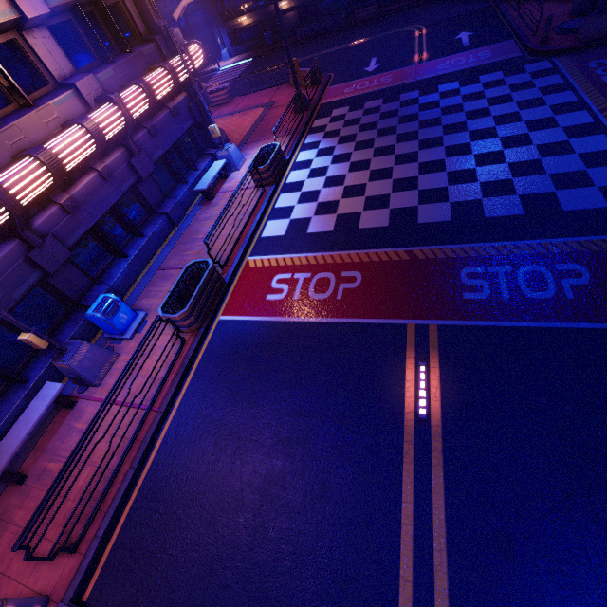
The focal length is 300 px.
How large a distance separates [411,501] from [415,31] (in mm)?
30059

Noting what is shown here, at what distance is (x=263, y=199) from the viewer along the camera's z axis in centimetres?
1267

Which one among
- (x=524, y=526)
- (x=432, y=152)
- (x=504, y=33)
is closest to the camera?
(x=524, y=526)

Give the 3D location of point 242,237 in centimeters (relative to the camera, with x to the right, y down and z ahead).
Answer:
(-228, -246, 1130)

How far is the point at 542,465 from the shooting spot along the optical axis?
4934mm

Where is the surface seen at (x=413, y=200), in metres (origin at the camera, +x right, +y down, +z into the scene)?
(3.69, -3.44, 10.15)

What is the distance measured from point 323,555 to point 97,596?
4301 mm

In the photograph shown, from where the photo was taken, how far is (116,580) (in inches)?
221

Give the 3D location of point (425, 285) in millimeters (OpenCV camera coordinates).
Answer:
(3143, -453, 7828)

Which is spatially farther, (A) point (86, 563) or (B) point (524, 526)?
(A) point (86, 563)

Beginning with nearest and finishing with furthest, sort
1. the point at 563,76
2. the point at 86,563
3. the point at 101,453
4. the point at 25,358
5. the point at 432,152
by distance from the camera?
the point at 86,563 < the point at 101,453 < the point at 25,358 < the point at 432,152 < the point at 563,76

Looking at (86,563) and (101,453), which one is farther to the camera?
(101,453)

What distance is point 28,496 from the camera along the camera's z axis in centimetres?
699

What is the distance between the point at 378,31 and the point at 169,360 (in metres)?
31.7

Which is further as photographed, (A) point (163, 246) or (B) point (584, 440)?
(A) point (163, 246)

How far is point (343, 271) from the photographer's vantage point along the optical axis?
898cm

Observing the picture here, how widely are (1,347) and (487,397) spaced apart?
1210 cm

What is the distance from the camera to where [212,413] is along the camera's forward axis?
284 inches

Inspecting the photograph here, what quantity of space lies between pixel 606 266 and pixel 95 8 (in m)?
17.3

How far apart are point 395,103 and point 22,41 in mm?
14662

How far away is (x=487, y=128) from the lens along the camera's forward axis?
459 inches

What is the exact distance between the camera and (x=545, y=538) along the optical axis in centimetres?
441

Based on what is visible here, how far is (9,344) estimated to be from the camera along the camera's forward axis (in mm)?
8508
